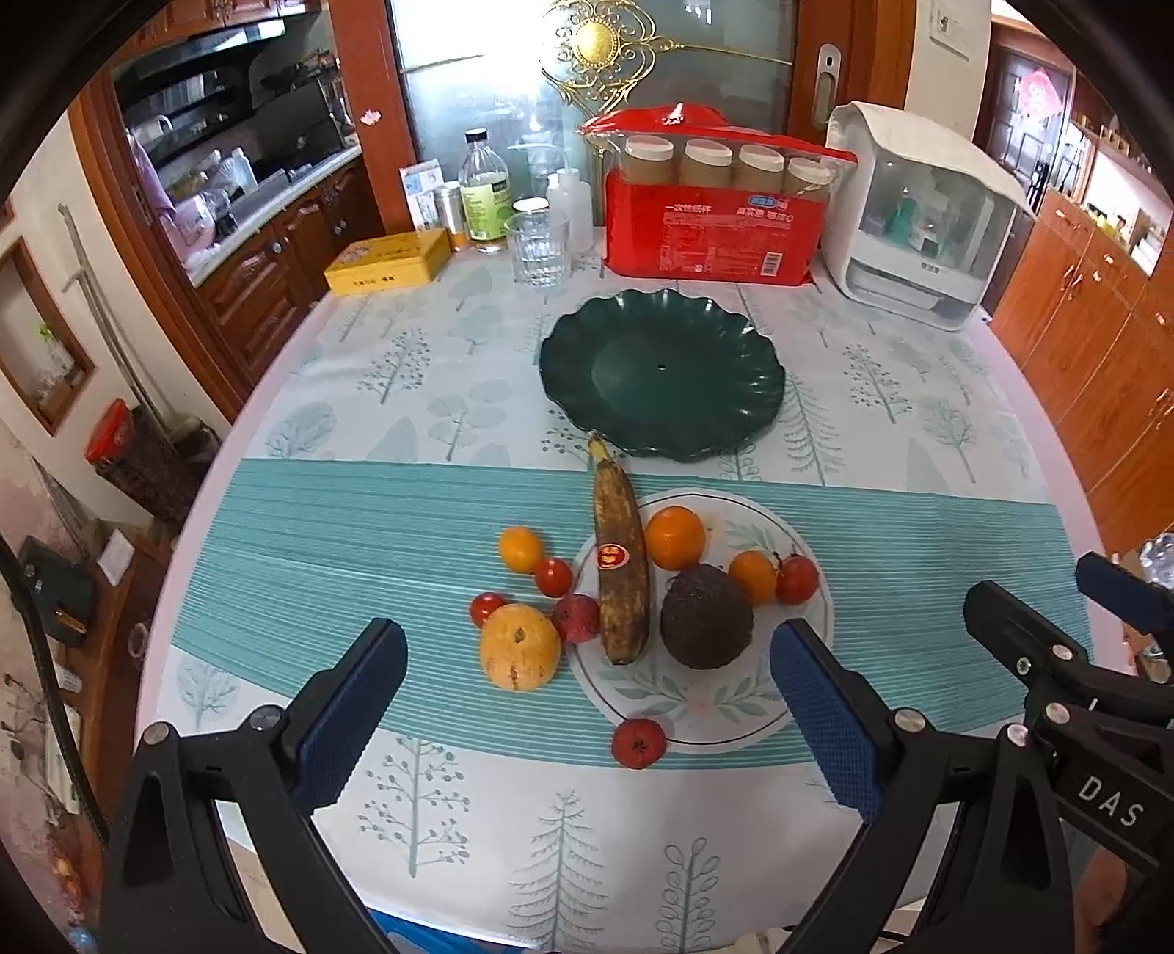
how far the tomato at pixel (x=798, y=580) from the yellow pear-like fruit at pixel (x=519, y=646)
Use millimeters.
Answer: About 198 mm
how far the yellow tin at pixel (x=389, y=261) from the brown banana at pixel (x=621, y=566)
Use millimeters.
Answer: About 548 mm
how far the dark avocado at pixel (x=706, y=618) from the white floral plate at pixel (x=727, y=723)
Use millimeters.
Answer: About 85 mm
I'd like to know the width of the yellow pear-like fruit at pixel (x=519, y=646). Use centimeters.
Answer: About 5.1 cm
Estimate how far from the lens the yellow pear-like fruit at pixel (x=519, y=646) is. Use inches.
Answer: About 10.1 in
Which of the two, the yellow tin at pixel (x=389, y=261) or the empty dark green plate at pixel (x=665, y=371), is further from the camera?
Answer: The yellow tin
